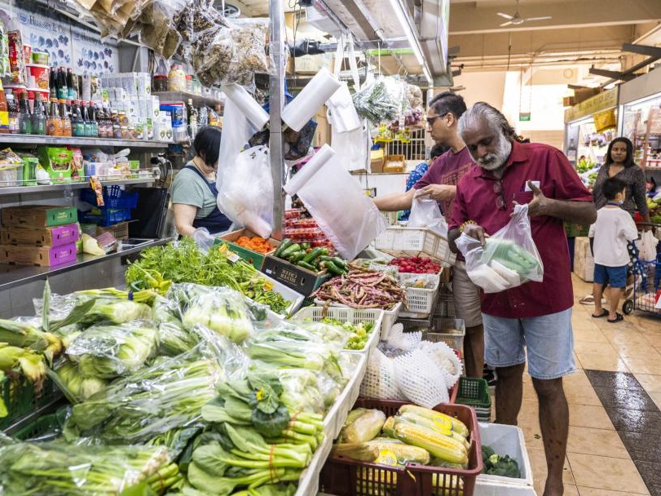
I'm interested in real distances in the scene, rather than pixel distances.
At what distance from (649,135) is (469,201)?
9.17 m

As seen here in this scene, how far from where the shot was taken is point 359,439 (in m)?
2.21

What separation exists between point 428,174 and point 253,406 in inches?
131

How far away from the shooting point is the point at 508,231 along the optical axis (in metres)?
2.90

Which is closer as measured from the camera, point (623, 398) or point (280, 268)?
point (280, 268)

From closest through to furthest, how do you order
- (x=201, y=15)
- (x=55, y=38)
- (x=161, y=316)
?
(x=161, y=316)
(x=201, y=15)
(x=55, y=38)

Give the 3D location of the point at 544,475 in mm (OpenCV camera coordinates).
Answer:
(1325, 1410, 3579)

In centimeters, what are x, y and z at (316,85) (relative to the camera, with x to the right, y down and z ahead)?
(-8, -98, 345)

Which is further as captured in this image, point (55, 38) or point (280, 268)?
point (55, 38)

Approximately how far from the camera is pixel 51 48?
498 centimetres

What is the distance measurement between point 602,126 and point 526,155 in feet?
40.8

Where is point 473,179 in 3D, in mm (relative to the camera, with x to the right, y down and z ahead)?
(809, -389, 3249)

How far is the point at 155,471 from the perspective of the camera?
1356 millimetres

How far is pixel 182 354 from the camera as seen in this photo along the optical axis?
1836 mm

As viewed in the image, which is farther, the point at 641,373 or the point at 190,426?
the point at 641,373

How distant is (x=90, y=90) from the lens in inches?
187

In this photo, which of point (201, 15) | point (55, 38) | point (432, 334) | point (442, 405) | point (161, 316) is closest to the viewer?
point (161, 316)

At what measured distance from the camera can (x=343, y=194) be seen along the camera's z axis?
3653 mm

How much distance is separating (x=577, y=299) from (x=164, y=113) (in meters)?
6.30

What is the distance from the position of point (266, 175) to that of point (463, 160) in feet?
5.07

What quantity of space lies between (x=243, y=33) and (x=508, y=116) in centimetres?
2380

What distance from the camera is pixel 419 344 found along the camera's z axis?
3163mm

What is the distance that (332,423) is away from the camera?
1.74 metres
